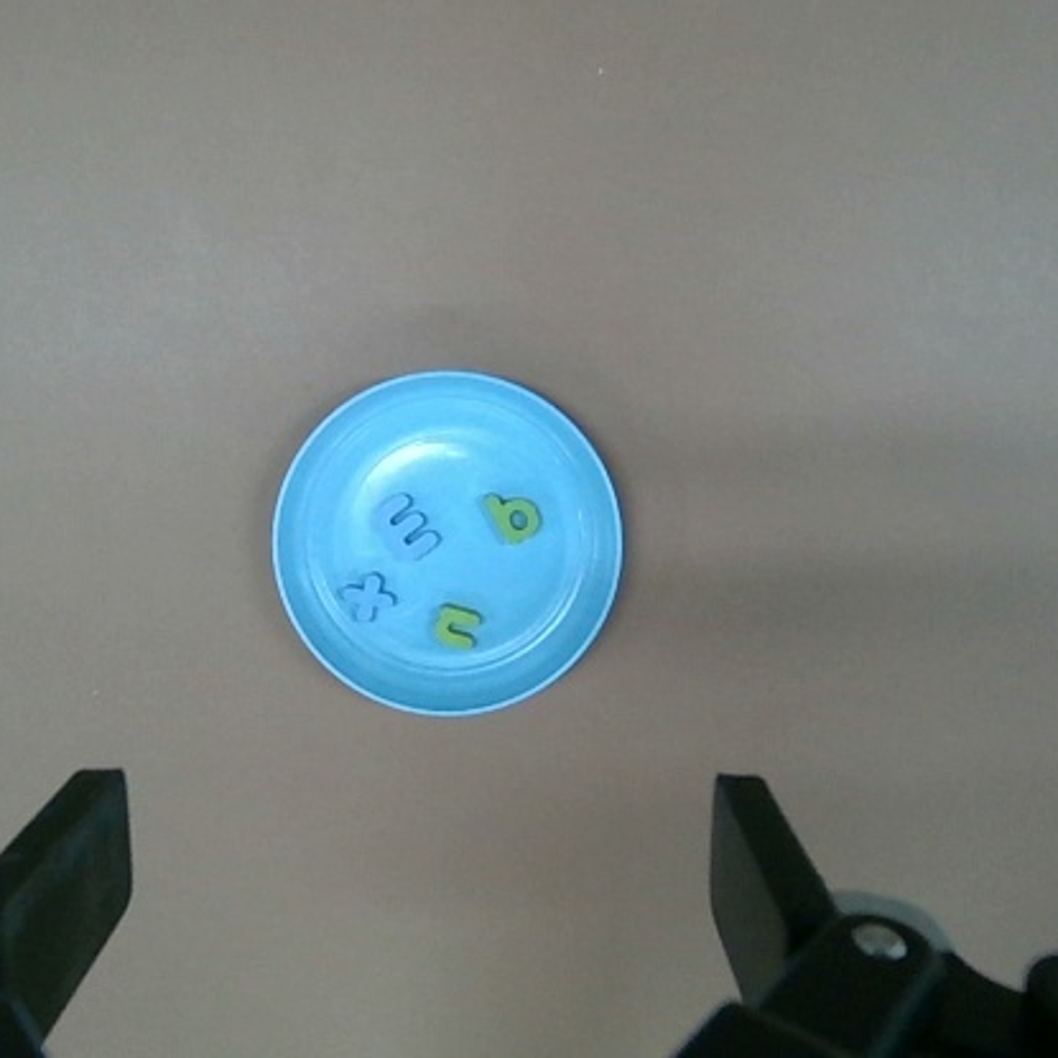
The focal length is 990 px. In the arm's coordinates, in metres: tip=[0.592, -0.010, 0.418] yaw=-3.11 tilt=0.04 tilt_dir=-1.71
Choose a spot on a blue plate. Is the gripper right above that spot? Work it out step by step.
Blue plate: pixel (449, 521)
Where the gripper would land: (462, 525)
Offset right in the picture ≈ -0.007 m
Offset up in the picture ≈ 0.003 m
Picture right, in the arm's axes = (cos(yaw), sin(yaw)) = (cos(-3.11), sin(-3.11)) = (-1.000, -0.032)
Picture up, in the arm's axes = (-sin(yaw), cos(yaw)) = (0.032, -1.000)
Move = offset right · picture right + offset up · picture up = -0.007 · (-1.000, -0.032) + 0.003 · (0.032, -1.000) = (0.007, -0.003) m
New position = tip + move = (0.592, -0.010) + (0.007, -0.003) = (0.599, -0.013) m
Length of the move = √(0.007² + (-0.003)²) = 0.008 m
Lined up (within 0.02 m)? 0.008 < 0.02, so yes
